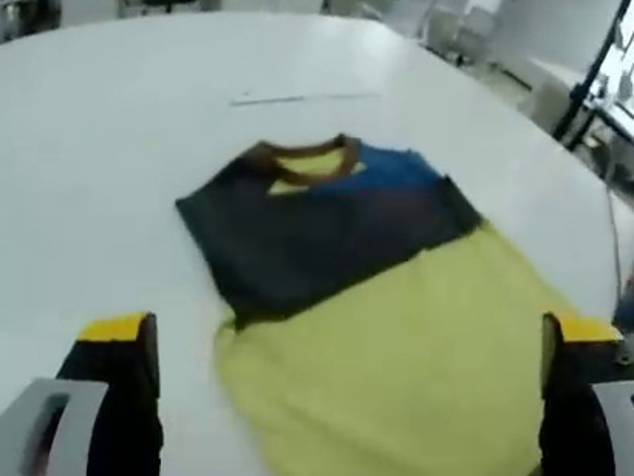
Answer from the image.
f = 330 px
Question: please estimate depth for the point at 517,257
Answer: Close to 35.5 cm.

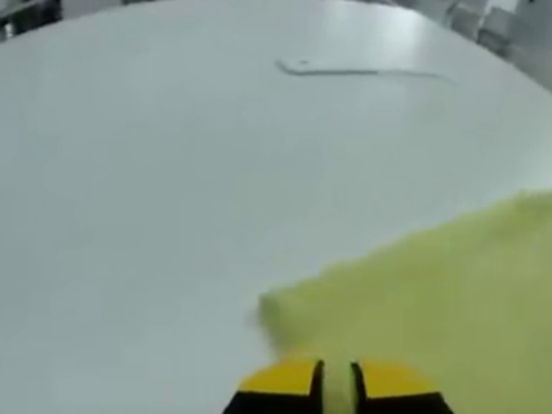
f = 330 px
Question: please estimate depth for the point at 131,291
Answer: Close to 15.7 cm.

